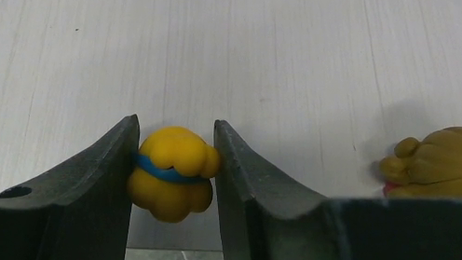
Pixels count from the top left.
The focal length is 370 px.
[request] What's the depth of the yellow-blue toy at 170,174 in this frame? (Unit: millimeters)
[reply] 120 mm.
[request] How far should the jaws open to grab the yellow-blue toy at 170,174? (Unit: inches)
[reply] 1.1 in.
